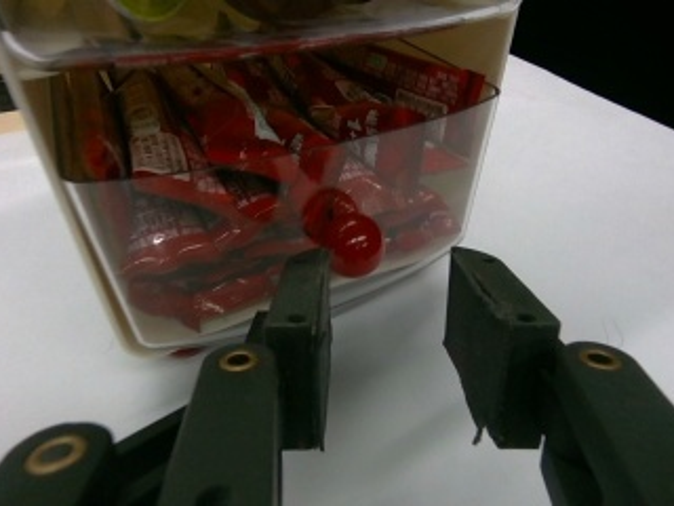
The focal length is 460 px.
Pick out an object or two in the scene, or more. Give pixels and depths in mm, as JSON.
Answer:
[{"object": "round red knob", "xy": [354, 243], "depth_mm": 101}]

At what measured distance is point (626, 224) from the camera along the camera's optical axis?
0.224 metres

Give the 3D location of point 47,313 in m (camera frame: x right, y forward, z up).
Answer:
(-0.111, 0.178, -0.023)

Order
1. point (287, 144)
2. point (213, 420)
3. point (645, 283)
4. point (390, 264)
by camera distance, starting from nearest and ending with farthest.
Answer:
1. point (213, 420)
2. point (287, 144)
3. point (390, 264)
4. point (645, 283)

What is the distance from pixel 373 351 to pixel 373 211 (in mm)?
54

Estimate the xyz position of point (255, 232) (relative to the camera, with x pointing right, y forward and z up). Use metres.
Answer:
(-0.023, 0.131, 0.006)

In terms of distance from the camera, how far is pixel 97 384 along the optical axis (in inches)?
6.08

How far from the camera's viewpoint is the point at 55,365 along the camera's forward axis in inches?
6.30

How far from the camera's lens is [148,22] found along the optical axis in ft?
0.316

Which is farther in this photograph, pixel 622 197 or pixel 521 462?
pixel 622 197

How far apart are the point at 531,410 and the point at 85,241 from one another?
10.4 centimetres

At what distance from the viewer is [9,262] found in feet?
0.655

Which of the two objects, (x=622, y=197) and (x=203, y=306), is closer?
(x=203, y=306)

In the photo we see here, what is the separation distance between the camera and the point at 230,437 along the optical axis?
55 millimetres

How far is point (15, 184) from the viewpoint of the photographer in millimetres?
246

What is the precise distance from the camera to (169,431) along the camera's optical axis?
67 mm

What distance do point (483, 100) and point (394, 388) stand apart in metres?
0.098

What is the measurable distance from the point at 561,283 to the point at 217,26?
6.51 inches
